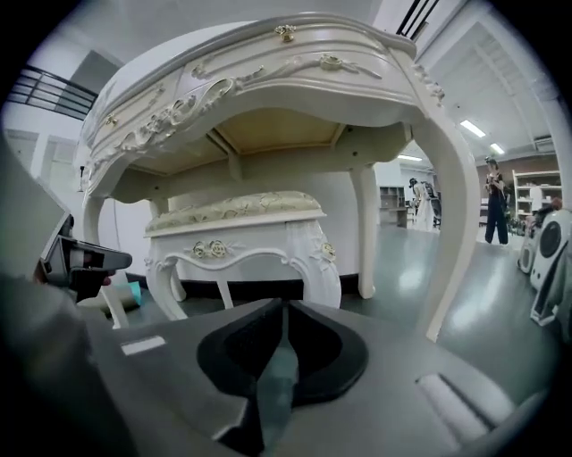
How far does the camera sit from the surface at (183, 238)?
Close to 190 mm.
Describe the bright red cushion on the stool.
The stool's cushion is not bright red; it is a pale cream or greenish colour with a floral pattern.
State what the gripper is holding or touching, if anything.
The gripper does not appear to be holding or touching any object.
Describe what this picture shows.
A wide-angle view from a gripper shows an ornate white dressing table with gold accents and a padded stool beneath it, in a bright room with people and shelves in the background.
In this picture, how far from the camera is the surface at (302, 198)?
173 mm.
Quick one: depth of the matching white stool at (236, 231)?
About 177 mm.
